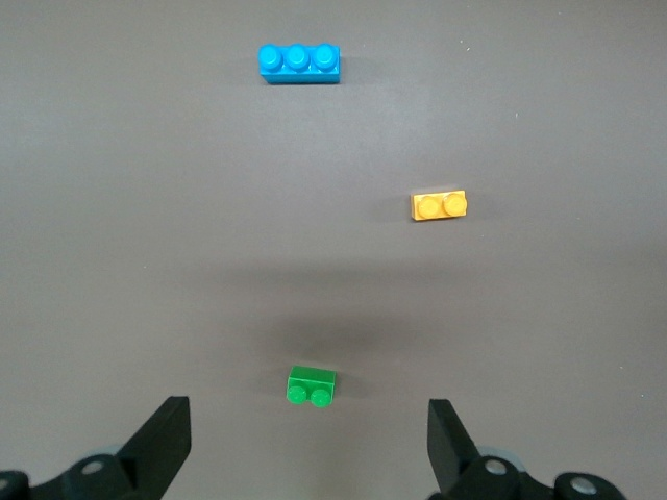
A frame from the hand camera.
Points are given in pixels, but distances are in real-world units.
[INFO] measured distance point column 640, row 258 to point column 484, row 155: 10.0 in
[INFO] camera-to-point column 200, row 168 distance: 20.9 in
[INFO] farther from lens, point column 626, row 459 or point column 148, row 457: point column 626, row 459
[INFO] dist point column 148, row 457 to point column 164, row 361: 20.4 in
